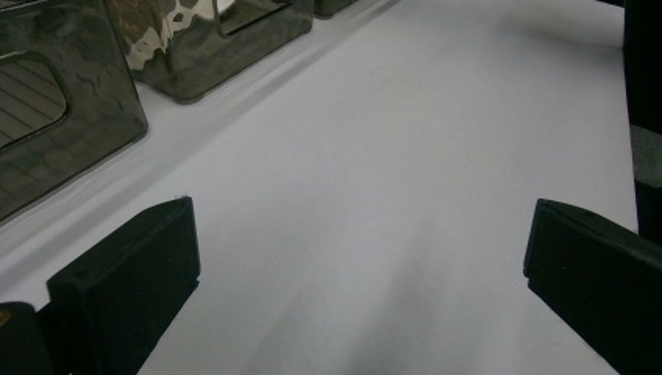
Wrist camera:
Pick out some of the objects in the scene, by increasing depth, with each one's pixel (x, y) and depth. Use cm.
- transparent gray plastic bin: [69, 100]; 14.7 cm
- transparent gray plastic bin: [180, 49]; 18.8 cm

